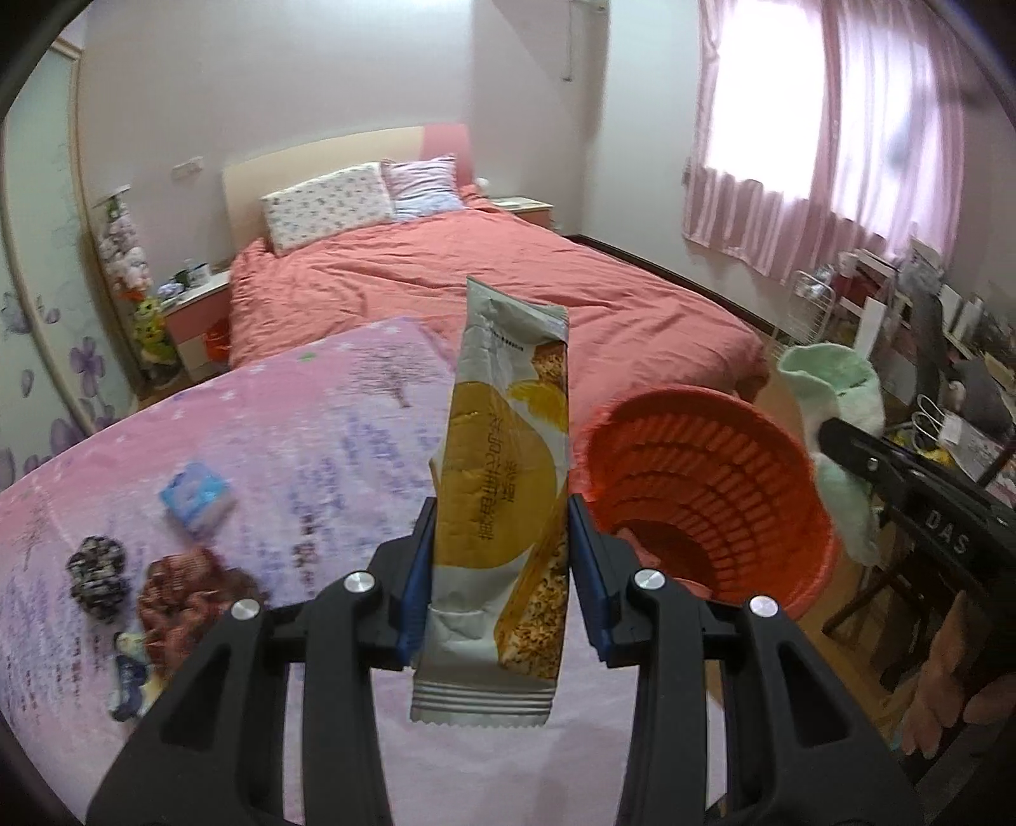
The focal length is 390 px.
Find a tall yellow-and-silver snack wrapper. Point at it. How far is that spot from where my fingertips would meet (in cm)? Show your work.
Where the fingertips would meet: at (505, 516), depth ≈ 13.1 cm
Tall yellow-and-silver snack wrapper: at (508, 458), depth ≈ 10.7 cm
Forward = object depth - fingertip depth = 10.7 - 13.1 = -2.4 cm
Right of the fingertips ≈ 0.1 cm
Down from the fingertips ≈ -2.3 cm
Distance = sqrt(forward^2 + right^2 + down^2) = sqrt((-2.4)^2 + 0.1^2 + (-2.3)^2) = 3.3 cm
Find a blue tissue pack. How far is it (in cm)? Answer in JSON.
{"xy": [194, 495], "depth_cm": 24.2}
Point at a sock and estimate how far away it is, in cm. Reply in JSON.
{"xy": [839, 407], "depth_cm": 14.0}
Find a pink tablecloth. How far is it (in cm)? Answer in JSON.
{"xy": [329, 419], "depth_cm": 34.9}
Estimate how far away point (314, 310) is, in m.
1.100
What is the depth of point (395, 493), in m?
0.286
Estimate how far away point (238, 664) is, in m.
0.045
